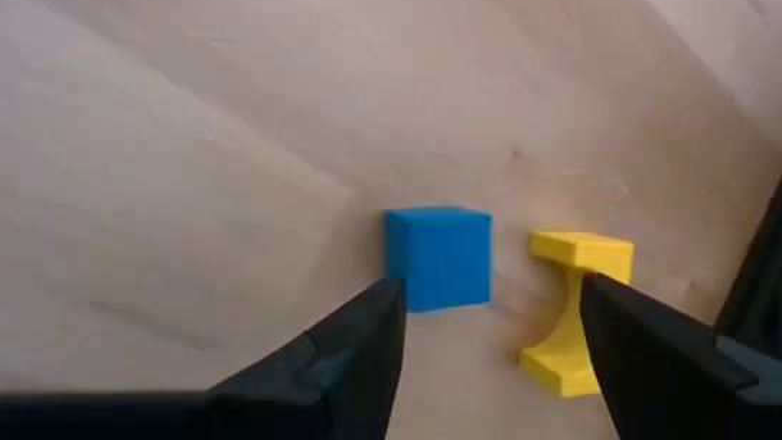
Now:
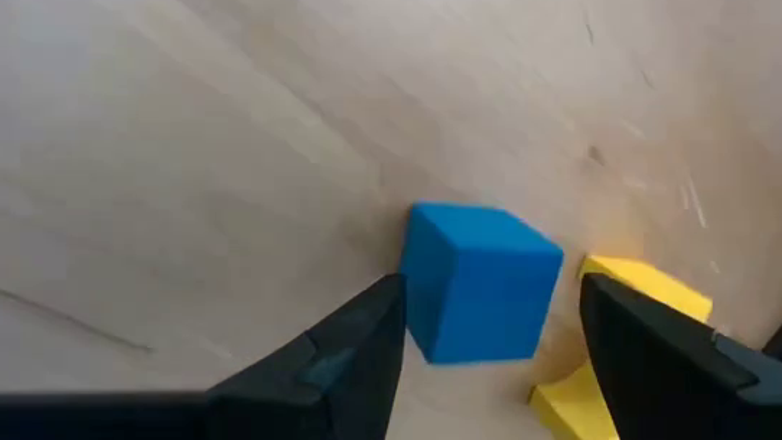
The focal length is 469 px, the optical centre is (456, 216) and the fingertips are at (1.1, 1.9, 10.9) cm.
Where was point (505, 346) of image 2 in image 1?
[468, 291]
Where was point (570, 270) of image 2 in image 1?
[522, 245]
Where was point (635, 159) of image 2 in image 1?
[554, 154]
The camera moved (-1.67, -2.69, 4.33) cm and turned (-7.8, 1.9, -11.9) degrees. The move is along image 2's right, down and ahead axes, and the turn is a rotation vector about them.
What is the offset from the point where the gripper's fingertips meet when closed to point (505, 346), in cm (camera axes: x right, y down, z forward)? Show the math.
Match in image 1: (468, 291)
Lens distortion: small
Corrected for the turn = (468, 291) rotated by (7.8, -1.9, 11.9) degrees = (444, 226)
Shift in y = 226 − 346 = -120 px
Pixels from centre = 226 − 216 = 10 px
Depth = (focal length × move down − pixels from centre × move ahead) ÷ shift = (469 × (-2.69) − 10 × 4.33) ÷ (-120) = (-1261.61 − 43.3) ÷ (-120) = -1304.91 ÷ (-120) = 10.9 cm
Right of the camera = (x − centre x) × depth ÷ focal length = (505 − 456) × 10.9 ÷ 469 = 1.1 cm
Down from the camera = (y − centre y) × depth ÷ focal length = (346 − 216) × 10.9 ÷ 469 = 3.0 cm
From the fingertips = (right, down, depth) − fingertips = (1.1, 3.0, 10.9) − (1.1, 1.9, 10.9) = (0.0, 1.1, 0.0) cm
Would the fingertips close on that exact spot? maybe
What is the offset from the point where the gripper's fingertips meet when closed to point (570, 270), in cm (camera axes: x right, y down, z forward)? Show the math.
Match in image 1: (522, 245)
Lens distortion: small
Corrected for the turn = (522, 245) rotated by (7.8, -1.9, 11.9) degrees = (505, 193)
Shift in y = 193 − 270 = -77 px
Pixels from centre = 193 − 216 = -23 px
Depth = (focal length × move down − pixels from centre × move ahead) ÷ shift = (469 × (-2.69) − (-23) × 4.33) ÷ (-77) = (-1261.61 − (-99.59)) ÷ (-77) = -1162.02 ÷ (-77) = 15.1 cm
Right of the camera = (x − centre x) × depth ÷ focal length = (570 − 456) × 15.1 ÷ 469 = 3.7 cm
Down from the camera = (y − centre y) × depth ÷ focal length = (270 − 216) × 15.1 ÷ 469 = 1.7 cm
From the fingertips = (right, down, depth) − fingertips = (3.7, 1.7, 15.1) − (1.1, 1.9, 10.9) = (2.6, -0.2, 4.2) cm
Would the fingertips close on that exact spot? no
